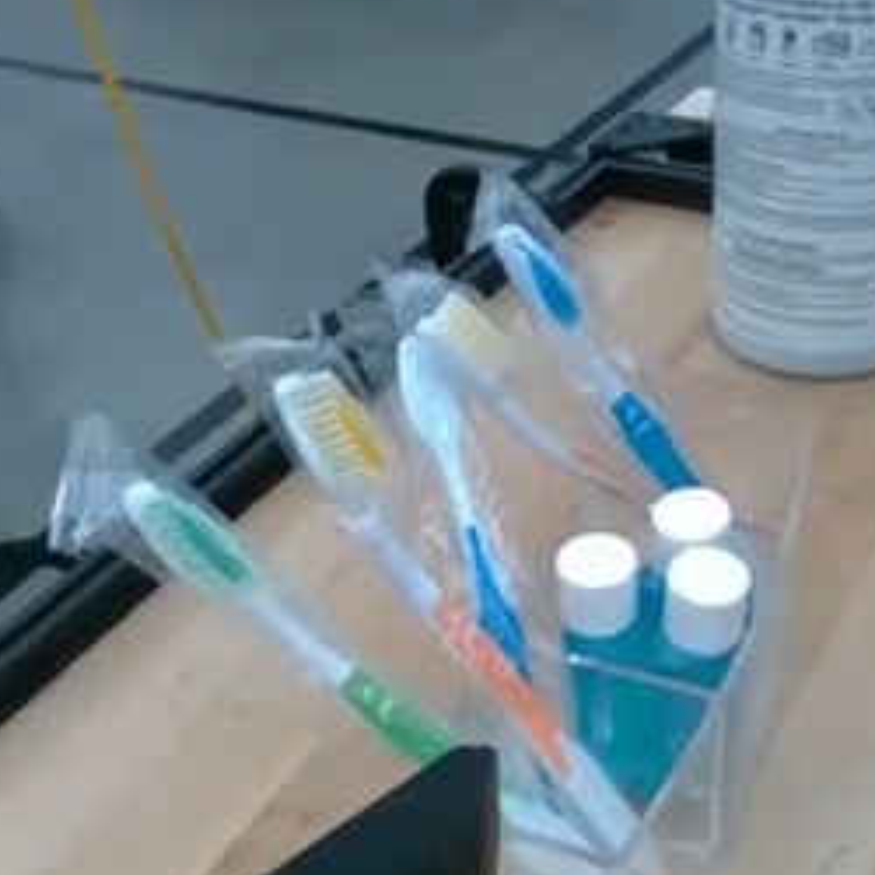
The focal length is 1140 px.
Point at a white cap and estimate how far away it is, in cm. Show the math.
Pixel: (708, 575)
Endpoints: (708, 547), (708, 656)
Apparent span = 656 − 547 = 109 px
Physical span ≈ 2.8 cm
Depth = focal length × physical span / apparent span = 1140 × 2.8 / 109 = 29.3 cm
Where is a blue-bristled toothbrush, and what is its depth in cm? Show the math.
Pixel: (428, 400)
Endpoints: (407, 339), (529, 674)
Apparent span = √((529 − 407)² + (674 − 339)²) = 357 px
Physical span ≈ 9.3 cm
Depth = focal length × physical span / apparent span = 1140 × 9.3 / 357 = 29.7 cm
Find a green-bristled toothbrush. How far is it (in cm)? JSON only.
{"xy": [187, 537], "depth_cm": 25.4}
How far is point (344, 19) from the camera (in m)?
3.659
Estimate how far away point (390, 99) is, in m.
3.127
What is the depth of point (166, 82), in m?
3.349
